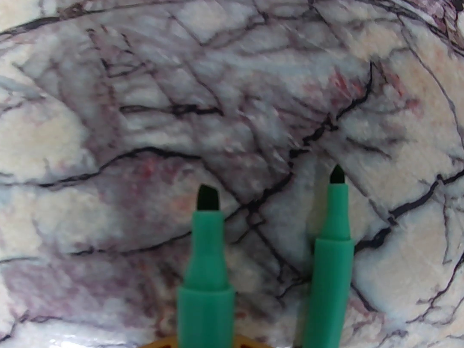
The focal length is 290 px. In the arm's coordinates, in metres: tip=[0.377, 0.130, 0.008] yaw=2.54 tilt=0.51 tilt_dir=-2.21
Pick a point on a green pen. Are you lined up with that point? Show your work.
Green pen: pixel (206, 259)
Where the gripper would land: (213, 324)
Offset right in the image ~ -0.002 m
Offset up in the image ~ 0.029 m
Image right, in the arm's axes = (cos(yaw), sin(yaw)) = (cos(2.54), sin(2.54)) = (-0.824, 0.566)
Image up, in the arm's axes = (-sin(yaw), cos(yaw)) = (-0.566, -0.824)
Move = offset right * image right + offset up * image up = -0.002 * (-0.824, 0.566) + 0.029 * (-0.566, -0.824) = (-0.015, -0.025) m
Target = tip + move = (0.377, 0.130) + (-0.015, -0.025) = (0.362, 0.105) m
Distance to move = sqrt((-0.015)**2 + (-0.025)**2) = 0.029 m
Lined up (within 0.02 m)? 0.029 >= 0.02, so no
